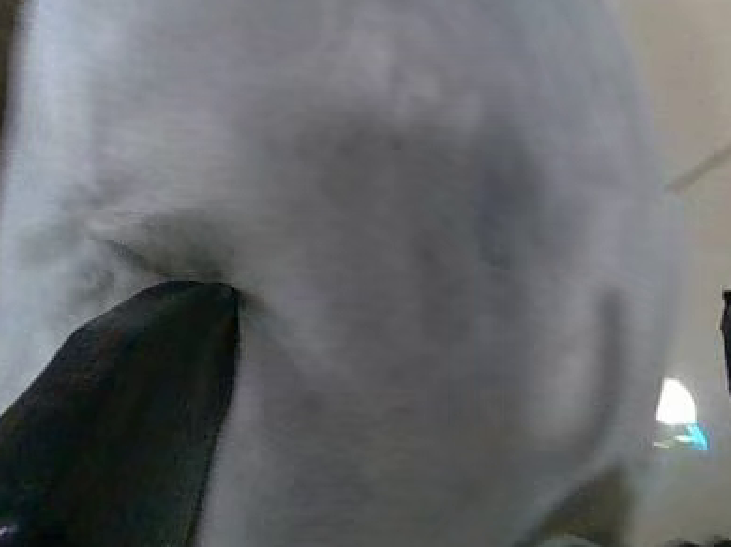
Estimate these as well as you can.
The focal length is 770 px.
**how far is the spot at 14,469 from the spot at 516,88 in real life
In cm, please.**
~7.6 cm

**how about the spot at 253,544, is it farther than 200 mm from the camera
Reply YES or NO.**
NO

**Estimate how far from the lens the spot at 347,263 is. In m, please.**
Looks like 0.098 m.

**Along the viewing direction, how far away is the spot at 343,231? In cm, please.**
About 9.7 cm.

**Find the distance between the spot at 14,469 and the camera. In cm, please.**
Roughly 6.6 cm.

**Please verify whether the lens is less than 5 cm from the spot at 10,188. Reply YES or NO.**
NO

